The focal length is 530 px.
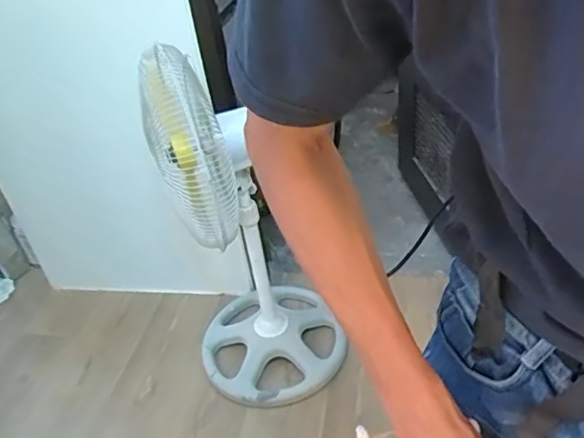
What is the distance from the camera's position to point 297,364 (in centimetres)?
144.0

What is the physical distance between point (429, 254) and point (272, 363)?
69.8cm

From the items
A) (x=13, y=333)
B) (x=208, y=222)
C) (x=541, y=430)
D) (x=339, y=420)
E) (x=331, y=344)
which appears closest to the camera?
(x=541, y=430)

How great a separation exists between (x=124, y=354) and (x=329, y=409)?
1.993 ft

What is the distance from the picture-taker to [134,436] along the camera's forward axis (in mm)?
1346

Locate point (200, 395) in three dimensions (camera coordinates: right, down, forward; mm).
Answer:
(-242, 471, 1423)

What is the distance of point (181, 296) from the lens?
1699mm

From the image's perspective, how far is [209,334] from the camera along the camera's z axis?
60.47 inches

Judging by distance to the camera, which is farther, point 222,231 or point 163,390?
point 163,390

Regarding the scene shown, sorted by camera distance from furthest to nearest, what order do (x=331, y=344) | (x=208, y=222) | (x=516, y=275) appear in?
1. (x=331, y=344)
2. (x=208, y=222)
3. (x=516, y=275)

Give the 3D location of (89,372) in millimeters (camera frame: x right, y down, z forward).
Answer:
(-550, 418, 1468)

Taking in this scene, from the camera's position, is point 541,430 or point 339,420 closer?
point 541,430

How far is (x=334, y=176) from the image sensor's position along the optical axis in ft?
1.324

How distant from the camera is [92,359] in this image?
1507mm

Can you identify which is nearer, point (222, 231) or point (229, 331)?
point (222, 231)

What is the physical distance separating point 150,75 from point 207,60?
238 mm

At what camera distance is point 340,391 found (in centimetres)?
137.8

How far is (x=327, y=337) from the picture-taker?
4.937ft

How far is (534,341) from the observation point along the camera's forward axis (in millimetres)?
382

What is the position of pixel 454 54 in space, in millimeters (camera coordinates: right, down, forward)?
(69, -70, 222)

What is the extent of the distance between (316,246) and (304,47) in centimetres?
15.4

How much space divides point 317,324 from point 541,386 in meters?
1.174

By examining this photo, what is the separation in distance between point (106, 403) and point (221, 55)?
93.5cm
